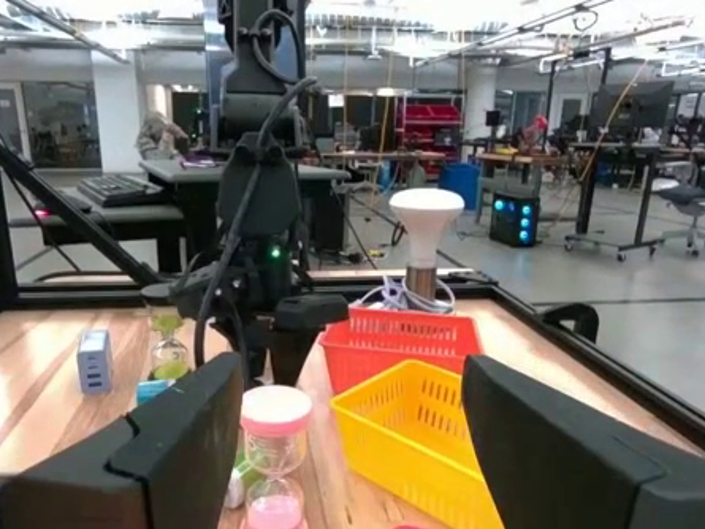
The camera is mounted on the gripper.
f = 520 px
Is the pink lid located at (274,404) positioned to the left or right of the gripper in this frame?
The pink lid located at (274,404) lies to the gripper's left.
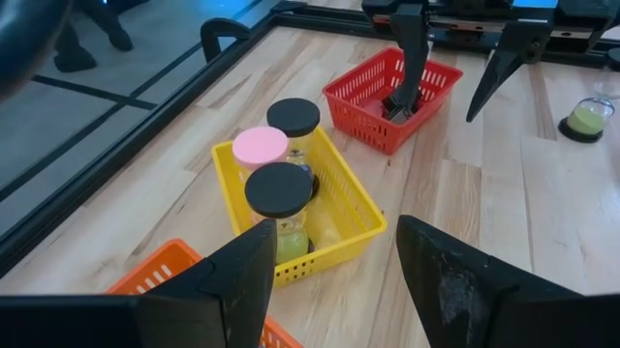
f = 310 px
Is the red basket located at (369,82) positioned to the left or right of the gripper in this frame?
The red basket located at (369,82) lies to the gripper's right.
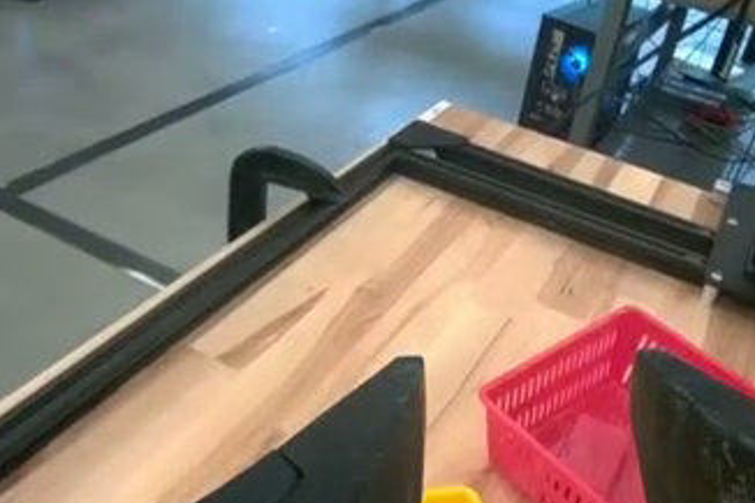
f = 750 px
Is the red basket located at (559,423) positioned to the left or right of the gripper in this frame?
The red basket lies to the gripper's right.
